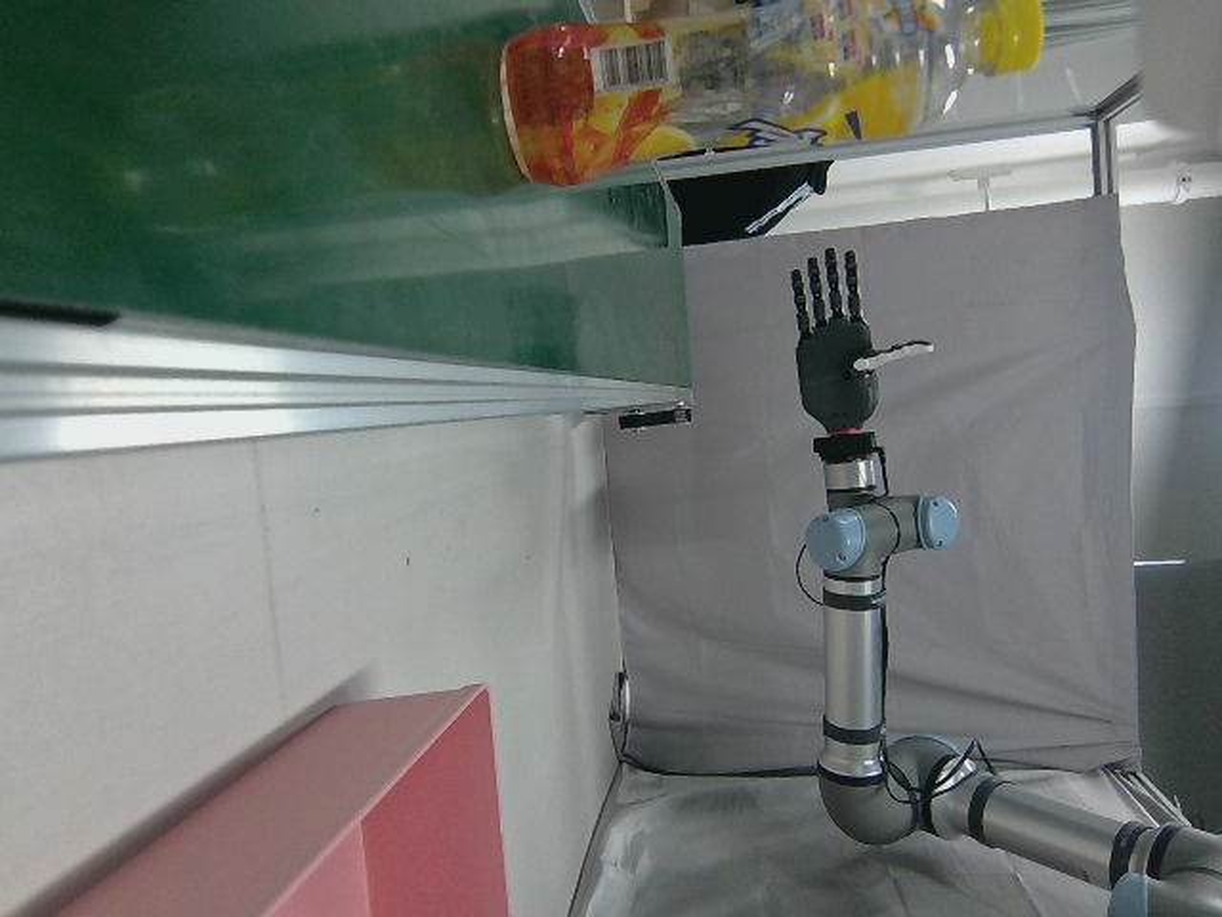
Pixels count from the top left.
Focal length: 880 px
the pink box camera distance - 62 cm.
